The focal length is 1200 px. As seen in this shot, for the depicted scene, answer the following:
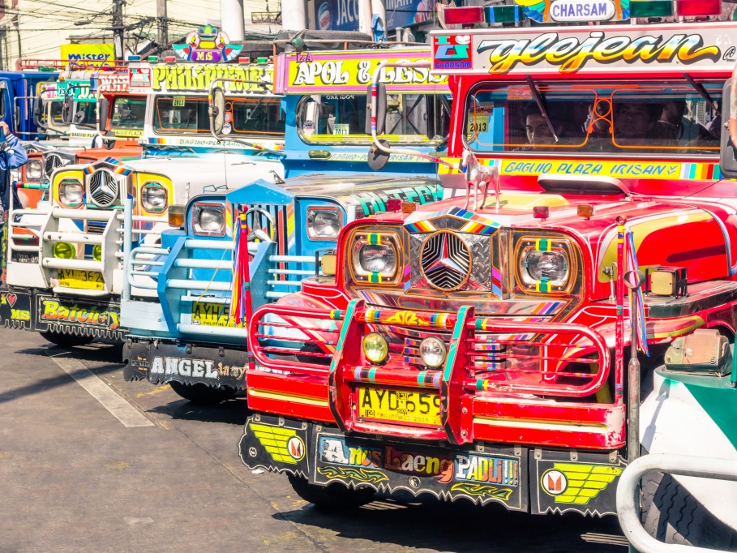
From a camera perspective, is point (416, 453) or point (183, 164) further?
point (183, 164)

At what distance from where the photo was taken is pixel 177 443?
791 cm

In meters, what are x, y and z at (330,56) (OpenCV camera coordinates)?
(-0.32, -1.87, 10.23)

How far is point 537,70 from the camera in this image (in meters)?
6.69

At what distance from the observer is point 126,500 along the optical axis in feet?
22.0

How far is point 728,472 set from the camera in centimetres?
343

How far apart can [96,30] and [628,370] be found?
49134mm

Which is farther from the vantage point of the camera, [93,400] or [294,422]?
[93,400]

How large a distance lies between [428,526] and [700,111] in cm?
262

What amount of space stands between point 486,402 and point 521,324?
37cm

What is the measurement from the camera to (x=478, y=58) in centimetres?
690

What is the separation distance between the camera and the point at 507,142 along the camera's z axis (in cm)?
699

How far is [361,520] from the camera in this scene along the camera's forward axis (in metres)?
6.37

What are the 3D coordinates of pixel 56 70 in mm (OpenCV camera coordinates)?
(-6815, -4505, 26302)

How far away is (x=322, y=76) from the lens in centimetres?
1025

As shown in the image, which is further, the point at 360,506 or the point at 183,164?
the point at 183,164

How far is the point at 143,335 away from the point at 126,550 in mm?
2694

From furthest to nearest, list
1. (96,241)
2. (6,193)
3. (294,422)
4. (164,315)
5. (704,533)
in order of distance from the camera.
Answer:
(6,193) > (96,241) > (164,315) > (294,422) > (704,533)

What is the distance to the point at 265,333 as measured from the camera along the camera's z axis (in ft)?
22.7

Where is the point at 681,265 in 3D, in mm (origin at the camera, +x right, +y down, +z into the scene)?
(1492, -52, 5716)

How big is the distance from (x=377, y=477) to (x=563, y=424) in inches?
38.7

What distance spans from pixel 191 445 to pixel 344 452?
2522 millimetres

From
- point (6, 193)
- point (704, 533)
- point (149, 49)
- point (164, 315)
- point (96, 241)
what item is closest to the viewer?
point (704, 533)
